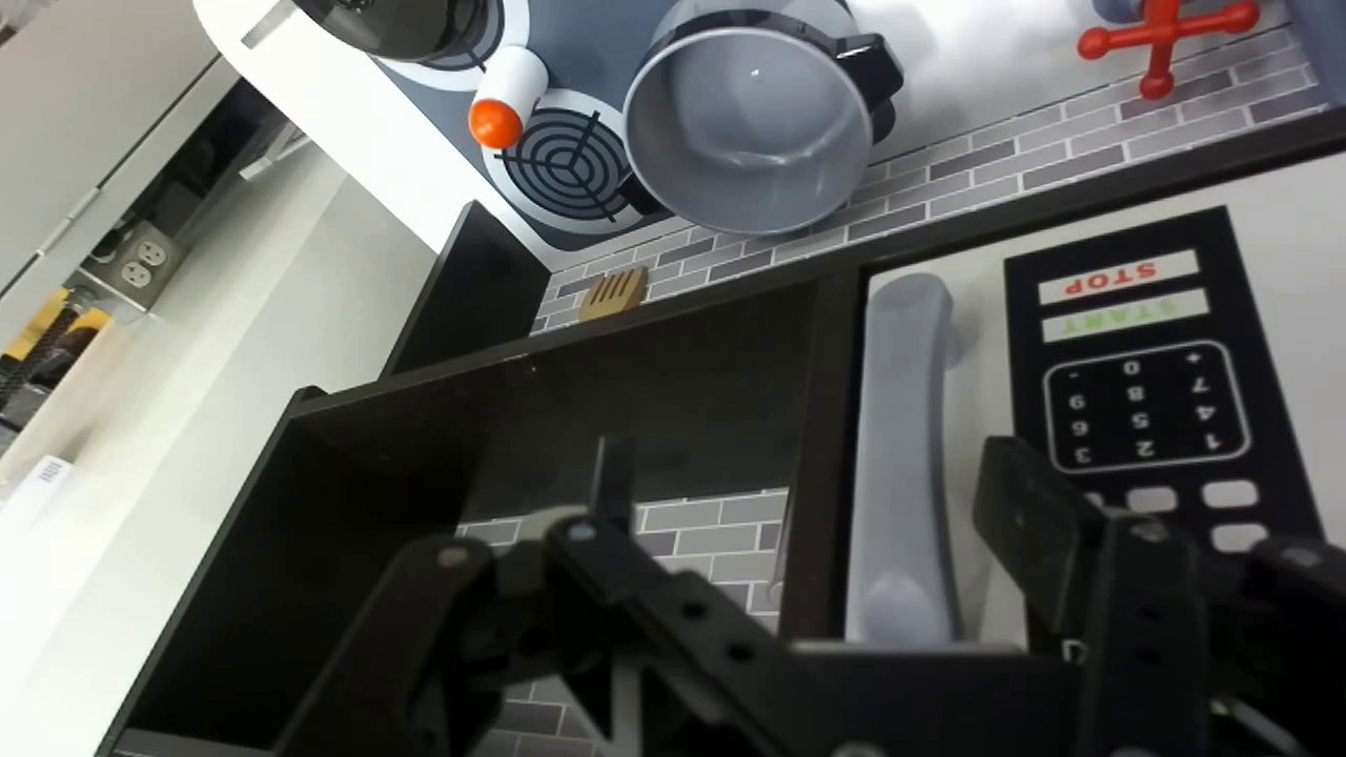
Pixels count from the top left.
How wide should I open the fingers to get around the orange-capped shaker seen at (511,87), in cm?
About 3.1 cm
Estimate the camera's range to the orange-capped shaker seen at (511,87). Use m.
About 0.422 m
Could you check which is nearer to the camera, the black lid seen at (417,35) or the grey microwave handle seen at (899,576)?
The grey microwave handle
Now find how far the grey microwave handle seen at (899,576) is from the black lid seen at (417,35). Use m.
About 0.404 m
